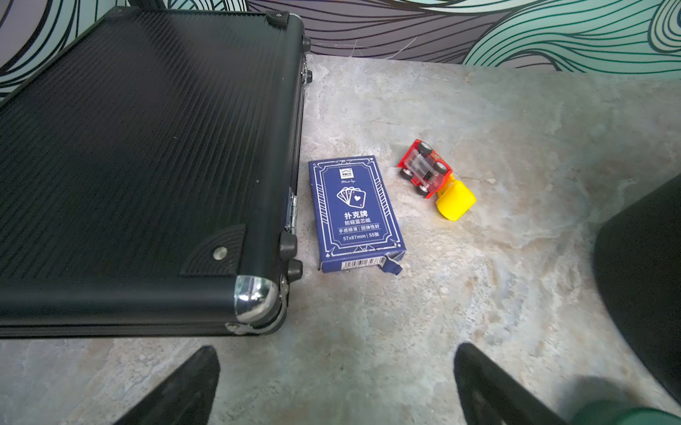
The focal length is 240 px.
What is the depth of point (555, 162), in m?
0.243
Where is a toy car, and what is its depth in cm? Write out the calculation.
Position in the image: (424, 167)
Edge pixels: (407, 152), (441, 187)
Apparent size = sqrt((441 - 407)^2 + (187 - 152)^2) = 49 px
True size: about 4.2 cm
Distance = focal length * true size / apparent size = 240 * 4.2 / 49 = 20.6 cm
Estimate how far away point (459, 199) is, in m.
0.188
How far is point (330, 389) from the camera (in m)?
0.139
